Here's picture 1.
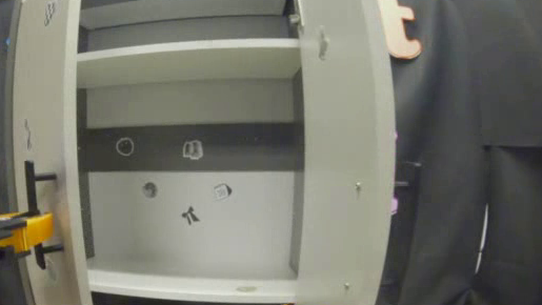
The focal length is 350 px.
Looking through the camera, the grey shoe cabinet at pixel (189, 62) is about 22.8 inches away.
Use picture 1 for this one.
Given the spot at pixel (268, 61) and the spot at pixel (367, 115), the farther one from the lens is the spot at pixel (268, 61).
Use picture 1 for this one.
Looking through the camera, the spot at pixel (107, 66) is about 21.4 inches away.
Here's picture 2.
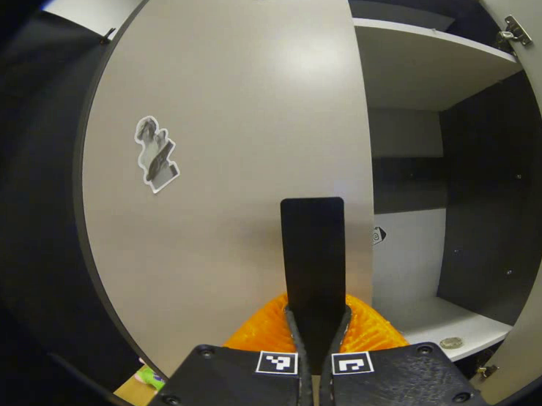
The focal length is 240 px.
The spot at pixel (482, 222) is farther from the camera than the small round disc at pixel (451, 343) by 3.2 inches.
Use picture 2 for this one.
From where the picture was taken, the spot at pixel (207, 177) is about 6.1 inches away.
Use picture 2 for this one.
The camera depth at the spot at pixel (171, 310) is 6.8 inches.
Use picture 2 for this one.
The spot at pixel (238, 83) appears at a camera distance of 5.8 inches.
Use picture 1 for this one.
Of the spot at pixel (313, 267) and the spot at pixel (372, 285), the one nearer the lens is the spot at pixel (372, 285).
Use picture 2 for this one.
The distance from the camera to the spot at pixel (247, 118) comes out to 5.9 inches.
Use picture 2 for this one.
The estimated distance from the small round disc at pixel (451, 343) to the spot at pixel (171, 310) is 13.2 inches.
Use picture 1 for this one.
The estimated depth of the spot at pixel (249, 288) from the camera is 22.5 inches.
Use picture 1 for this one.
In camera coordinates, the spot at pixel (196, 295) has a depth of 20.9 inches.
